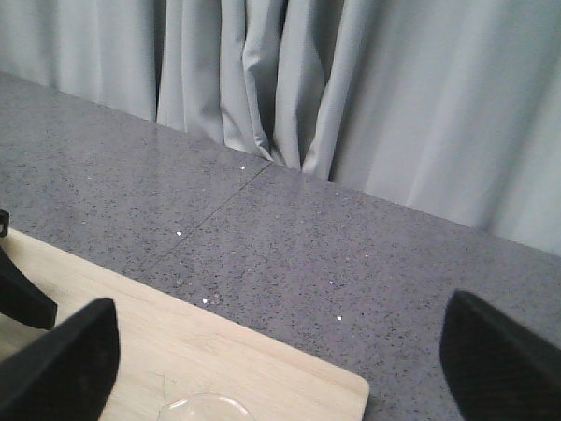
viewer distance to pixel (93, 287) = 37 cm
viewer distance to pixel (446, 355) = 10 cm
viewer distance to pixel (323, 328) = 40 cm
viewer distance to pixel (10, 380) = 8 cm
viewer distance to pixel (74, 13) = 70 cm
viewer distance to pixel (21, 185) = 51 cm
